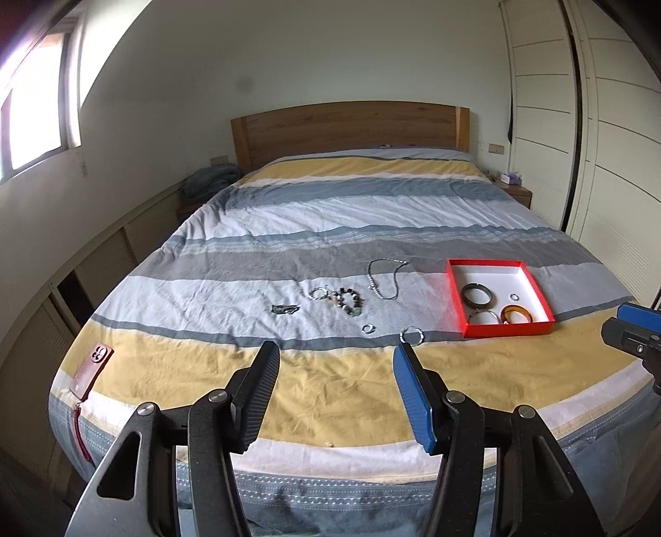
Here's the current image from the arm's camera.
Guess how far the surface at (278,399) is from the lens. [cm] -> 34.5 cm
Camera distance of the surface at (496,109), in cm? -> 146.6 cm
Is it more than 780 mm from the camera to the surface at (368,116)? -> yes
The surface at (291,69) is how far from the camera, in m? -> 1.389 m
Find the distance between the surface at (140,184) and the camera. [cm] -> 120.0 cm
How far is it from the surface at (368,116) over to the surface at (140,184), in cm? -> 166.0 cm
